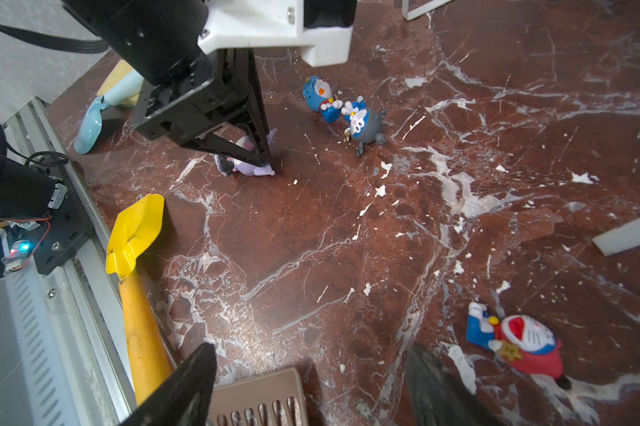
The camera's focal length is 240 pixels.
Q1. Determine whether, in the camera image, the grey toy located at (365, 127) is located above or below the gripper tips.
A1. The grey toy located at (365, 127) appears above the gripper tips in the camera image.

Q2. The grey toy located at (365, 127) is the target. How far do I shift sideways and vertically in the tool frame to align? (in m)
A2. Aligning the claw with the grey toy located at (365, 127) in the tool frame takes 0.05 m to the right and 0.06 m up.

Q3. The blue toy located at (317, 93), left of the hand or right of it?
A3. Right!

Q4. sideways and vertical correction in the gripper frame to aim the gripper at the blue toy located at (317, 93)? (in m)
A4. Move 0.01 m to the right and 0.08 m up.

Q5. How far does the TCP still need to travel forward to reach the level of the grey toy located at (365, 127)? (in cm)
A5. 17 cm.

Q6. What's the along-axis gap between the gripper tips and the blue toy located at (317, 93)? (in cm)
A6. The blue toy located at (317, 93): 21 cm.

